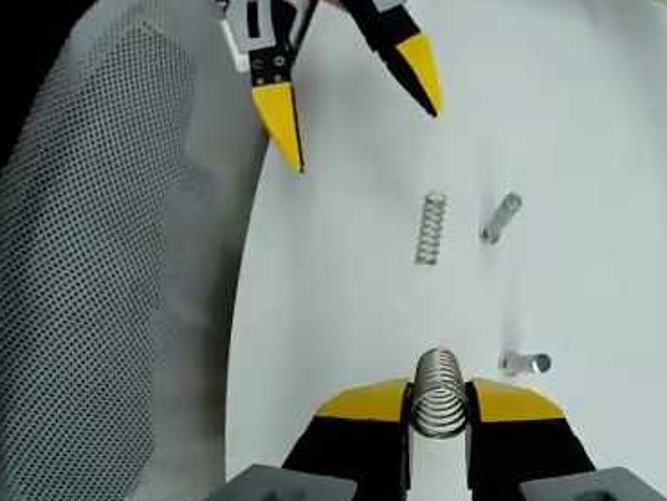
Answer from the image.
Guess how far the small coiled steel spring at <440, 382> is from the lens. ~11.1 cm
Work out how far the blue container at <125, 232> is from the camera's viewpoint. Not in frame
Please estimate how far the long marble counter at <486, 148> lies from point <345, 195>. Long marble counter not found
